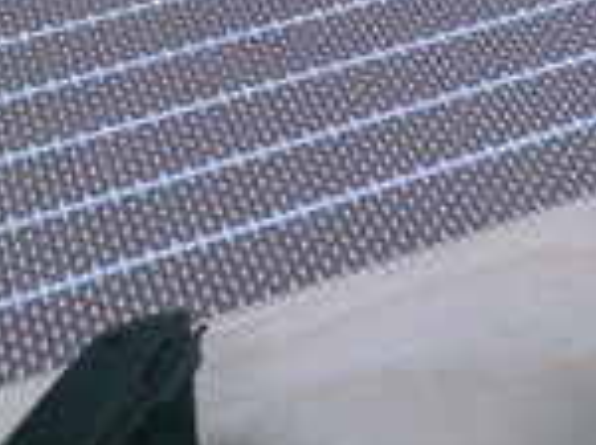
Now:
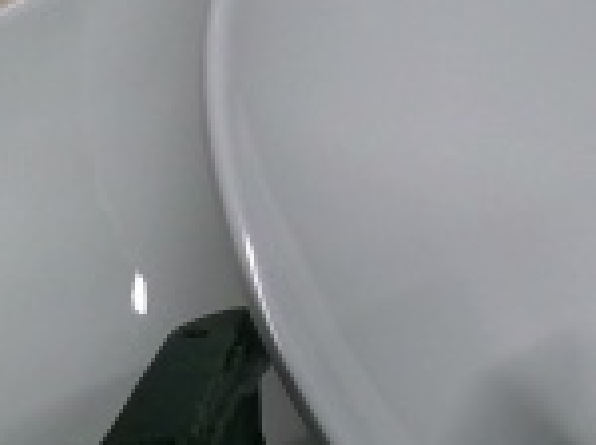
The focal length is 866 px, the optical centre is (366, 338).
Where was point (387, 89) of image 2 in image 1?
out of view
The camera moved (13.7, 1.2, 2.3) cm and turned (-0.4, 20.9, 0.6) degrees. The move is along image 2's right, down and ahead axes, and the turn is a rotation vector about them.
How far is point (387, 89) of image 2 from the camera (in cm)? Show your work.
In image 1: out of view, so can't triangulate
Depth: about 12.9 cm
